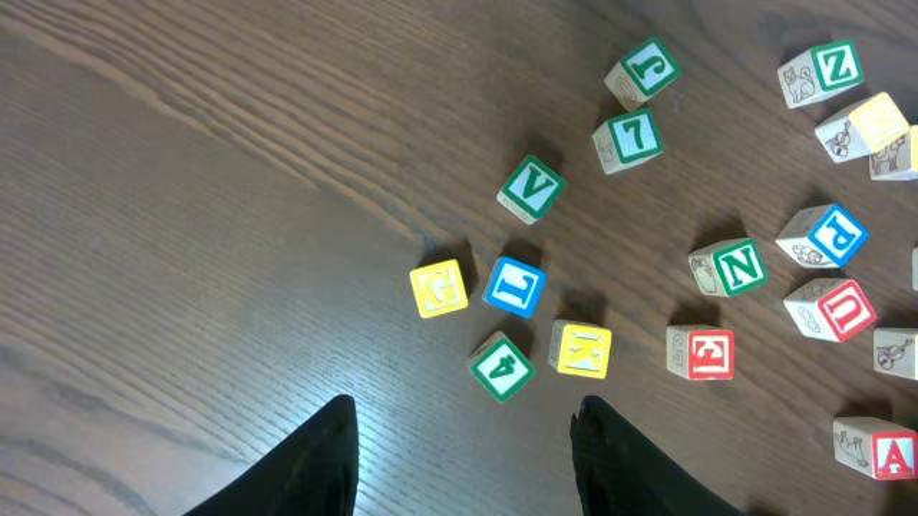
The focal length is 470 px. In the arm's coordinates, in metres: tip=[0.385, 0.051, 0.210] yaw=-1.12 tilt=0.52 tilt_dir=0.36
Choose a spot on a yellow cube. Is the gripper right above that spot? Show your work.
Yellow cube: at (441, 298)
Going straight down, the gripper lands at: (444, 328)
Error right in the image ≈ -0.002 m
Error up in the image ≈ 0.020 m
Image right, in the arm's axes = (cos(yaw), sin(yaw)) = (cos(-1.12), sin(-1.12)) = (0.436, -0.900)
Image up, in the arm's axes = (-sin(yaw), cos(yaw)) = (0.900, 0.436)
Move = error right * image right + error up * image up = -0.002 * (0.436, -0.900) + 0.020 * (0.900, 0.436) = (0.017, 0.011) m
Target = tip + move = (0.385, 0.051) + (0.017, 0.011) = (0.402, 0.062) m
Length of the move = sqrt(0.017^2 + 0.011^2) = 0.02025 m
Lined up (within 0.02 m)? 0.02025 >= 0.02, so no
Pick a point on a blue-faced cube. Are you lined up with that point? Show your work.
Blue-faced cube: at (518, 280)
Going straight down, the gripper lands at: (444, 328)
Error right in the image ≈ 0.045 m
Error up in the image ≈ 0.031 m
Image right, in the arm's axes = (cos(yaw), sin(yaw)) = (cos(-1.12), sin(-1.12)) = (0.436, -0.900)
Image up, in the arm's axes = (-sin(yaw), cos(yaw)) = (0.900, 0.436)
Move = error right * image right + error up * image up = 0.045 * (0.436, -0.900) + 0.031 * (0.900, 0.436) = (0.048, -0.027) m
Target = tip + move = (0.385, 0.051) + (0.048, -0.027) = (0.433, 0.024) m
Length of the move = sqrt(0.048^2 + (-0.027)^2) = 0.055 m
Lined up (within 0.02 m)? 0.055 >= 0.02, so no
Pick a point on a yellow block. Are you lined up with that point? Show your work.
Yellow block: at (878, 121)
Going straight down, the gripper lands at: (444, 328)
Error right in the image ≈ 0.275 m
Error up in the image ≈ 0.135 m
Image right, in the arm's axes = (cos(yaw), sin(yaw)) = (cos(-1.12), sin(-1.12)) = (0.436, -0.900)
Image up, in the arm's axes = (-sin(yaw), cos(yaw)) = (0.900, 0.436)
Move = error right * image right + error up * image up = 0.275 * (0.436, -0.900) + 0.135 * (0.900, 0.436) = (0.241, -0.189) m
Target = tip + move = (0.385, 0.051) + (0.241, -0.189) = (0.626, -0.138) m
Length of the move = sqrt(0.241^2 + (-0.189)^2) = 0.306 m
Lined up (within 0.02 m)? 0.306 >= 0.02, so no
